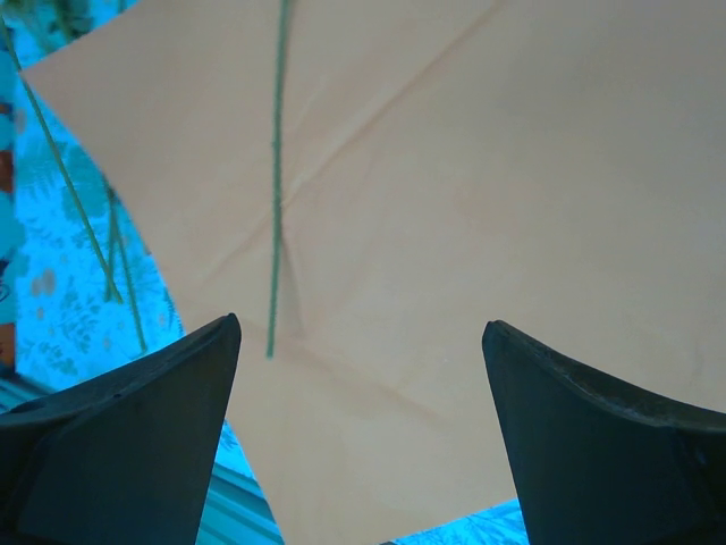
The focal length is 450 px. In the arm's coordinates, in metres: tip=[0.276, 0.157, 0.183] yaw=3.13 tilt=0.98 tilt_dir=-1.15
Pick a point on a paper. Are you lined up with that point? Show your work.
Paper: at (513, 161)
Spot straight below the gripper: (501, 297)
Gap right in the image ≈ 0.008 m
Gap up in the image ≈ 0.088 m
Image right, in the arm's axes = (cos(yaw), sin(yaw)) = (cos(3.13), sin(3.13)) = (-1.000, 0.012)
Image up, in the arm's axes = (-sin(yaw), cos(yaw)) = (-0.012, -1.000)
Move = gap right × image right + gap up × image up = 0.008 × (-1.000, 0.012) + 0.088 × (-0.012, -1.000) = (-0.009, -0.088) m
New position = tip + move = (0.276, 0.157) + (-0.009, -0.088) = (0.267, 0.069) m
Length of the move = √((-0.009)² + (-0.088)²) = 0.088 m
Lined up (within 0.02 m)? 0.088 ≥ 0.02, so no
